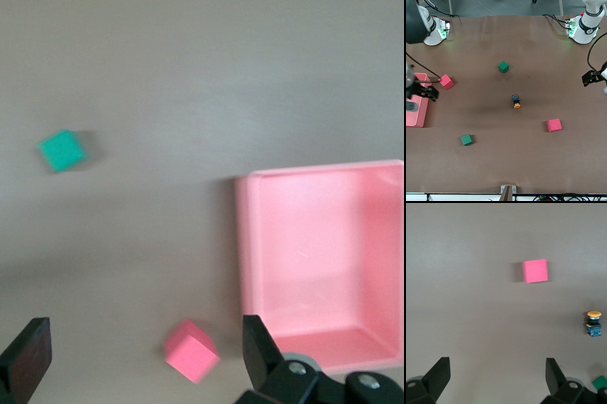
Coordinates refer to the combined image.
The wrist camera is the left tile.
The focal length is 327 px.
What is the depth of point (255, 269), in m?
0.50
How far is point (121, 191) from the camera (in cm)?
54.5
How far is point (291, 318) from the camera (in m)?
0.60
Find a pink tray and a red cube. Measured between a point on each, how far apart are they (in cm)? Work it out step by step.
Pink tray: at (328, 181), depth ~ 56.4 cm
Red cube: at (193, 352), depth ~ 52.4 cm
Difference across the image ~ 36.6 cm
Depth difference = 56.4 - 52.4 = 4.0 cm
Straight-line distance = sqrt(difference across the image**2 + depth difference**2) = sqrt(36.6**2 + 4.0**2) = 36.8 cm
